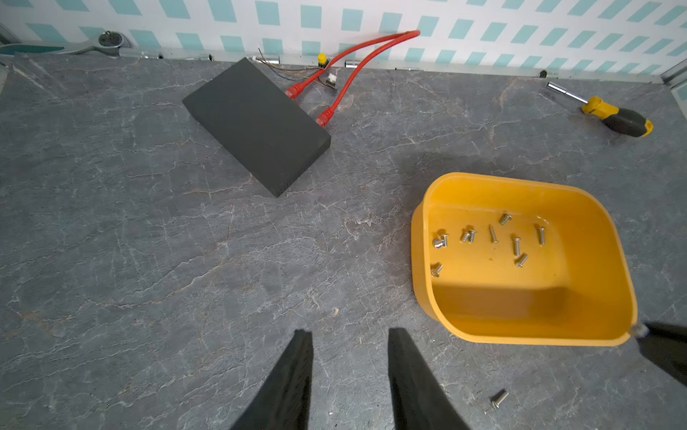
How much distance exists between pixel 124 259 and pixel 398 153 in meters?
0.348

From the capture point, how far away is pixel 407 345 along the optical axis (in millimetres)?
81

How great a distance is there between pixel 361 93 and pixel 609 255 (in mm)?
371

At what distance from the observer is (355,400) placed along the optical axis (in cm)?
25.1

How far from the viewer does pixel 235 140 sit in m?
0.286

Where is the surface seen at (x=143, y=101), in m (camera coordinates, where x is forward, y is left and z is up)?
(0.309, 0.261, 0.129)

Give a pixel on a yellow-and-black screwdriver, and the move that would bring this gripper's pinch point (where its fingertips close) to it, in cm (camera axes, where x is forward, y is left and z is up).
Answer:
(616,119), offset (32.0, -47.0, 19.5)

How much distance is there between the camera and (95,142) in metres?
0.285

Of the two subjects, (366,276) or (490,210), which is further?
(490,210)

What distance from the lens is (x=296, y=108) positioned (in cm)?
31.1

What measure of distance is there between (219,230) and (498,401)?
36.4cm

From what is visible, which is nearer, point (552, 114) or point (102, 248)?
point (102, 248)

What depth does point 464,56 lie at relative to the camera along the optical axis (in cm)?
44.0

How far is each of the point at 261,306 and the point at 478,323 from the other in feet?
0.834

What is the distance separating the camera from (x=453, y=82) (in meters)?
0.404

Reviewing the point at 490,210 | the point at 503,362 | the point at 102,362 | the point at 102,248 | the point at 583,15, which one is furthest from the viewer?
the point at 583,15

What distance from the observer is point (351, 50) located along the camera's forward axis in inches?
15.08

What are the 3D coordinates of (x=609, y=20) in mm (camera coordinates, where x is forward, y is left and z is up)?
(406, -447, 300)

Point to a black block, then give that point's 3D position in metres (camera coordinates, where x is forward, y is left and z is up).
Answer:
(256, 122), at (0.296, 0.111, 0.099)
